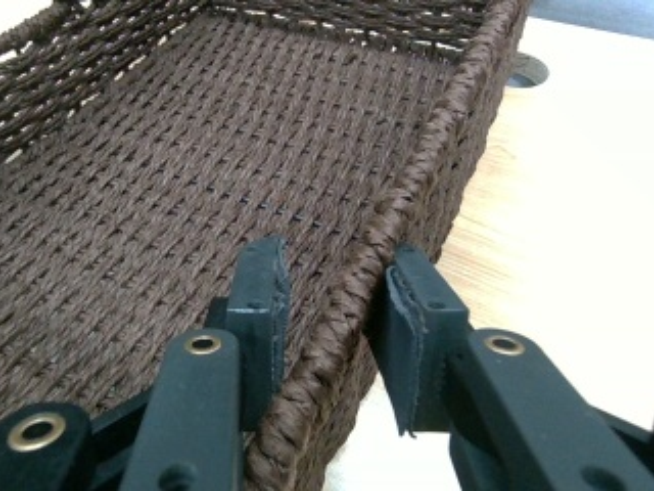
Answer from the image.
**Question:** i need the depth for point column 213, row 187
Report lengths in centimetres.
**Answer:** 24.1cm, roughly.

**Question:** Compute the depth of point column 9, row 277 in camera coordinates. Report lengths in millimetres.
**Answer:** I'd say 206mm.

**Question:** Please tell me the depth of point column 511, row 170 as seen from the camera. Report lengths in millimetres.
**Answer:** Maybe 278mm.

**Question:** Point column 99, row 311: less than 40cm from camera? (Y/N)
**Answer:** Y

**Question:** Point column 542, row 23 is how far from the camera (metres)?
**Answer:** Around 0.381m.

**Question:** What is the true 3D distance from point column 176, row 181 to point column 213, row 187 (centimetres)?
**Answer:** Close to 2.3cm.

